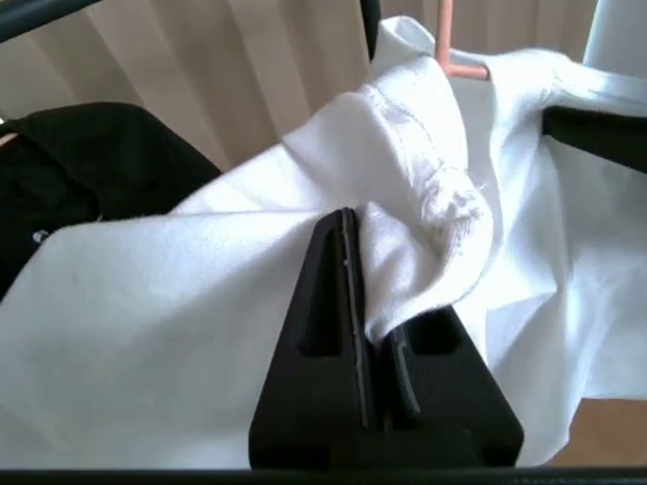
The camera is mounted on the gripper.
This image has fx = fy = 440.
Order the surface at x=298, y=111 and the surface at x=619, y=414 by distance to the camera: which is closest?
The surface at x=298, y=111.
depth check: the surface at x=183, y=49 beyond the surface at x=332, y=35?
No.
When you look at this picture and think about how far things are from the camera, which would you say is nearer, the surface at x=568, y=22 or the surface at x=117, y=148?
The surface at x=117, y=148.
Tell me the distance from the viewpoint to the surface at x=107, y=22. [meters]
Approx. 0.642 meters.
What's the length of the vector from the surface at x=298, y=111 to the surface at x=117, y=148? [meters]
Approx. 0.481 meters.
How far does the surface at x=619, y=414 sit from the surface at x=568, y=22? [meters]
Approx. 1.095 meters.
